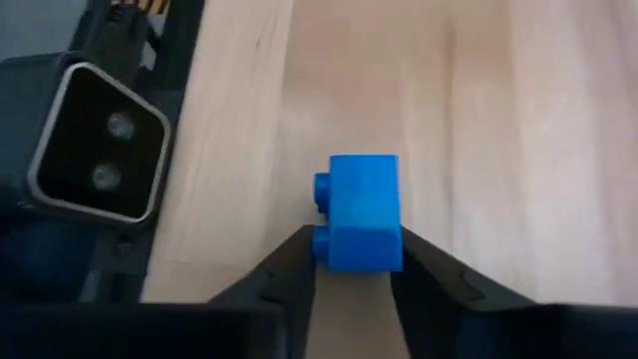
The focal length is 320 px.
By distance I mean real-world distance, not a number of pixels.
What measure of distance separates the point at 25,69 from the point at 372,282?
12.1 cm

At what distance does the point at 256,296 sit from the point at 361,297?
0.06 m

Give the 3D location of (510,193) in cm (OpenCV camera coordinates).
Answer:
(6.6, 0.4, 11.2)

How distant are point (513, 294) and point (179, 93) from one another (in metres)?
0.14

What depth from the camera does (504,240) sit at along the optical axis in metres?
0.11

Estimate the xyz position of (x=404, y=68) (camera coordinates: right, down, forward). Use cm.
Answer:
(3.4, -4.6, 13.0)

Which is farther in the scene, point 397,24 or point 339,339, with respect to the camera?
point 397,24

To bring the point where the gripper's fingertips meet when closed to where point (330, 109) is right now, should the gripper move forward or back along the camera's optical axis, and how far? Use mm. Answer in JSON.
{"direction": "forward", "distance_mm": 21}

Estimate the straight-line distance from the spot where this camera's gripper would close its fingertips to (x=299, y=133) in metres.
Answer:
0.05

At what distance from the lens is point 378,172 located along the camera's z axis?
0.283 ft

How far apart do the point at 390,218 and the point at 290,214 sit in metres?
0.05

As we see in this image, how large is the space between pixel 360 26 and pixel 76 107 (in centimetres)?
10.9

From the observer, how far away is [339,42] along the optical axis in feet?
0.45

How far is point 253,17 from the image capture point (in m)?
0.15

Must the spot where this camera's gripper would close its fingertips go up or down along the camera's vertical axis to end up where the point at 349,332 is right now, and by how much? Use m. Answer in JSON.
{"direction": "down", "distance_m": 0.031}

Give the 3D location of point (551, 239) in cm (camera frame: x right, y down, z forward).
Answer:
(7.6, 1.9, 10.6)

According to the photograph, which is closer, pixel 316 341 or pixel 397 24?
pixel 316 341

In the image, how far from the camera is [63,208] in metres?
0.09

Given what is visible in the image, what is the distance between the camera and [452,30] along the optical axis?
132 mm

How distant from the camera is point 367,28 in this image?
13.8 cm

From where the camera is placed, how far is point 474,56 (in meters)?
0.13

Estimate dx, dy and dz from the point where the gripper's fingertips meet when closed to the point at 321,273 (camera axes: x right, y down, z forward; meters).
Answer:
(-0.010, 0.013, 0.003)

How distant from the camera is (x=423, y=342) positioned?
7.7 centimetres

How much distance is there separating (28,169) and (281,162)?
0.07 m
